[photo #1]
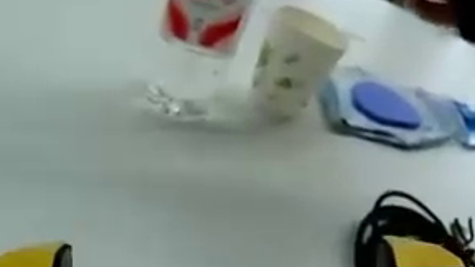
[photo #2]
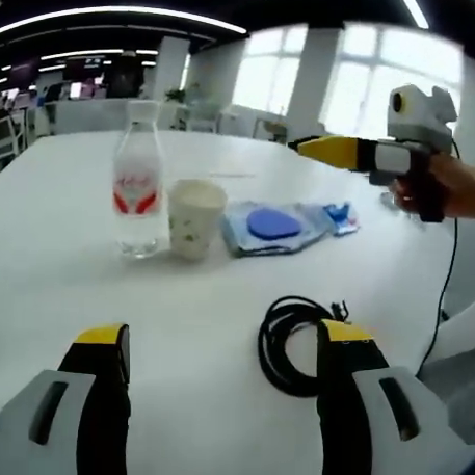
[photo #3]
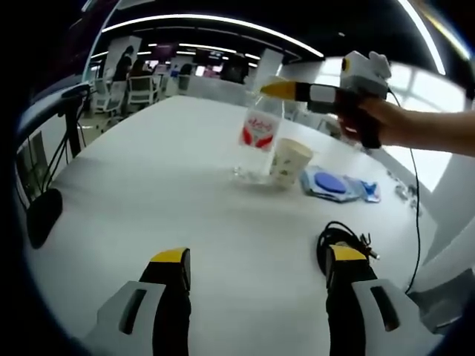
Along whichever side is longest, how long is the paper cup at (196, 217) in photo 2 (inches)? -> 3.9 in
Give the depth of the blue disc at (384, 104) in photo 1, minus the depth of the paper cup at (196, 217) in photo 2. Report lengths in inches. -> 5.5 in
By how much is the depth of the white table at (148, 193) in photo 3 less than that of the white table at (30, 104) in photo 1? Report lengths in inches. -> 1.2 in
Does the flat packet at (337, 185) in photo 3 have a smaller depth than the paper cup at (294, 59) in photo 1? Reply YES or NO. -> NO
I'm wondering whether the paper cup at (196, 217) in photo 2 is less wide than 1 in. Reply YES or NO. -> NO
